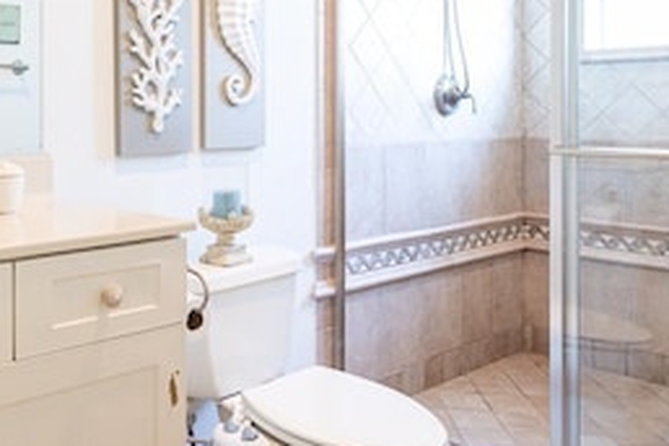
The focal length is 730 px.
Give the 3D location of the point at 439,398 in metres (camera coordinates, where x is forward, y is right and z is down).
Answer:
(2.71, 0.33, 0.58)

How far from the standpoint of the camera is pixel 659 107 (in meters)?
2.33

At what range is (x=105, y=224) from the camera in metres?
1.19

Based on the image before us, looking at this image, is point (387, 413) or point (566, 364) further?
point (566, 364)

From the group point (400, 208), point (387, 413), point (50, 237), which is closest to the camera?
point (50, 237)

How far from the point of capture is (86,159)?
165 cm

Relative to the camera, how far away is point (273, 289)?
70.9 inches

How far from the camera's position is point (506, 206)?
3093 millimetres

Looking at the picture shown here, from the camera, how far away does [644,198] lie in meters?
2.27

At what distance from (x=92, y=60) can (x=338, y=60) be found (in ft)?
2.94

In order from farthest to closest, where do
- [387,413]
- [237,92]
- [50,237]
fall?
[237,92]
[387,413]
[50,237]

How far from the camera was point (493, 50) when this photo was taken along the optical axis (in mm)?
2969

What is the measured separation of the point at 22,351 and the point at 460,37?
7.20 feet

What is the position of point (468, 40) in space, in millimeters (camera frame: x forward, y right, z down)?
(2840, 494, -710)

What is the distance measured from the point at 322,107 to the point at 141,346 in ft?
4.09

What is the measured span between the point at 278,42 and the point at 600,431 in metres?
1.37

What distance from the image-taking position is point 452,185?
2832 millimetres

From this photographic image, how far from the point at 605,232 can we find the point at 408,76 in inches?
31.8

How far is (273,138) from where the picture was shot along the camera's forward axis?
2115 mm

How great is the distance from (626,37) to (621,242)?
61 cm

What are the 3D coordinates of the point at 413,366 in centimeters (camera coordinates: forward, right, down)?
(270, 25, 48)

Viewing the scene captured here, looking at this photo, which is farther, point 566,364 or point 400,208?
point 400,208

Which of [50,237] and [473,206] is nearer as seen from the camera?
[50,237]
